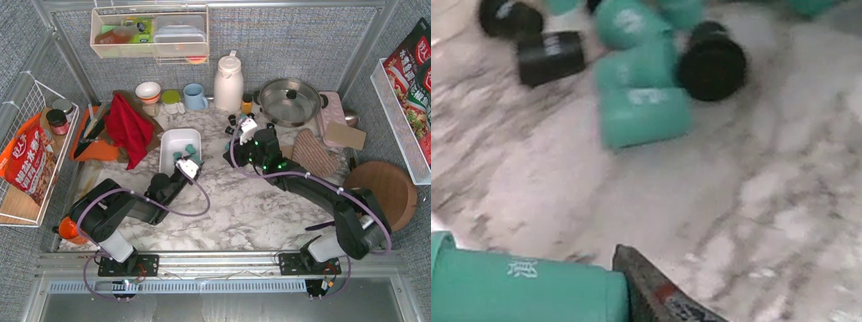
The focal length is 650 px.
Q: Can you tell how far point (789, 156) is from the camera? Use a full sentence.
A: Relative to the camera, point (789, 156) sits at a depth of 32.9 centimeters.
Q: Under 60 centimeters from the camera, point (548, 103)?
A: Yep.
Q: How far is point (590, 173) from point (593, 151)? Use a full sentence.
A: The real-world distance between point (590, 173) and point (593, 151) is approximately 1.6 centimeters.
Q: What depth does the camera see point (478, 159) at? Use a full sentence.
A: By my estimate, point (478, 159) is 37.3 centimeters from the camera.
Q: How far away does point (736, 77) sit from the point where this was shot? Use a full sentence.
A: From the viewpoint of this photo, point (736, 77) is 35.2 centimeters away.
